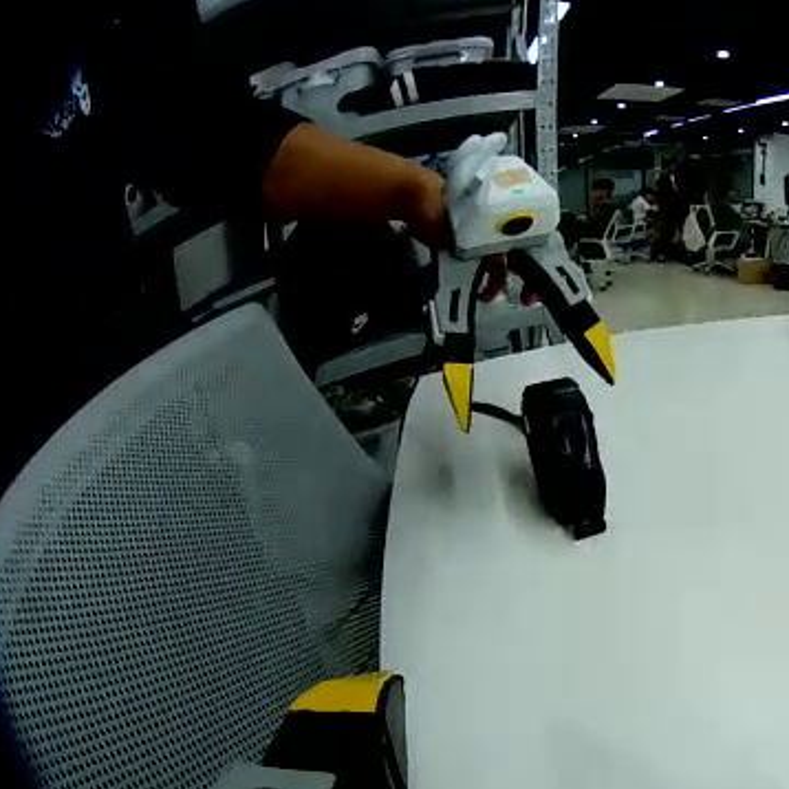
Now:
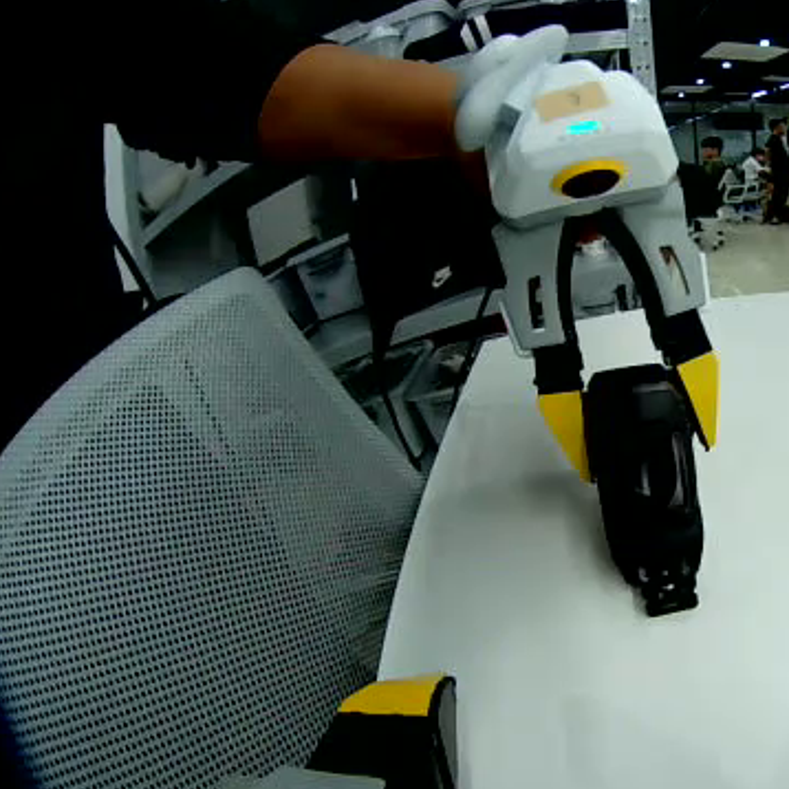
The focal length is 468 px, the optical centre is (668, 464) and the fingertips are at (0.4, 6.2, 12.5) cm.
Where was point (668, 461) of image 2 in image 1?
[580, 432]
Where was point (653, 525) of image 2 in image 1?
[572, 483]
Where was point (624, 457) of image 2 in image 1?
[552, 433]
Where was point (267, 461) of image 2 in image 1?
[258, 477]
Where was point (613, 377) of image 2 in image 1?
[538, 389]
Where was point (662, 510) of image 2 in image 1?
[579, 467]
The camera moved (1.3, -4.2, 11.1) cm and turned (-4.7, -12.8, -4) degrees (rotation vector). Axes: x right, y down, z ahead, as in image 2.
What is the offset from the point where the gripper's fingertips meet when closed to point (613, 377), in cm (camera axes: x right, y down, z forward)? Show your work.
In image 1: (538, 389)
Lens distortion: too large to triangulate
Depth ≈ 20.4 cm
Right of the camera = (x − centre x) × depth ÷ focal length = (613 − 668) × 20.4 ÷ 468 = -2.4 cm
Down from the camera = (y − centre y) × depth ÷ focal length = (377 − 464) × 20.4 ÷ 468 = -3.8 cm
Offset = (right, down, depth) − fingertips = (-2.4, -3.8, 20.4) − (0.4, 6.2, 12.5) = (-2.8, -10.0, 7.9) cm
If I closed now, would that point be between the fingertips? no
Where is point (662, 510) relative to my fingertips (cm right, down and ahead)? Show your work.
In image 1: (579, 467)
Lens distortion: small
Corrected for the turn = (579, 467) rotated by (4.7, 12.8, 4) degrees = (686, 426)
Disparity in y = 426 − 510 = -84 px
Pixels from centre = 426 − 464 = -38 px
Depth = (focal length × move down − pixels from centre × move ahead) ÷ disparity = (468 × (-4.2) − (-38) × 11.1) ÷ (-84) = (-1965.6 − (-421.8)) ÷ (-84) = -1543.8 ÷ (-84) = 18.4 cm
Right of the camera = (x − centre x) × depth ÷ focal length = (662 − 668) × 18.4 ÷ 468 = -0.2 cm
Down from the camera = (y − centre y) × depth ÷ focal length = (510 − 464) × 18.4 ÷ 468 = 1.8 cm
Offset = (right, down, depth) − fingertips = (-0.2, 1.8, 18.4) − (0.4, 6.2, 12.5) = (-0.6, -4.4, 5.9) cm
If I closed now, would that point be between the fingertips? no
